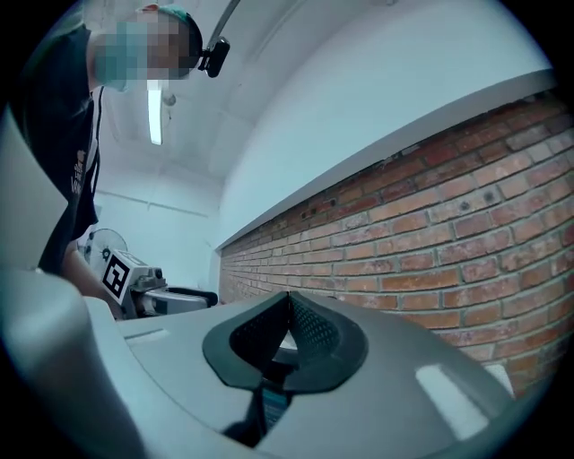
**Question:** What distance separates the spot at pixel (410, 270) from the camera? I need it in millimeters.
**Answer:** 302mm

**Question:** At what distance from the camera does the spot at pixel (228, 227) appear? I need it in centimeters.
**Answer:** 161.6cm

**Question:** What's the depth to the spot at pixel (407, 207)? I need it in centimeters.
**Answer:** 33.8cm

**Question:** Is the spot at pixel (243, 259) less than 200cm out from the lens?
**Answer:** yes

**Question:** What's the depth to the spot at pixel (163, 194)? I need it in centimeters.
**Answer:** 215.3cm

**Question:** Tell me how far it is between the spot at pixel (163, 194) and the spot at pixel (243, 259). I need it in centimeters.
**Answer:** 241.4cm

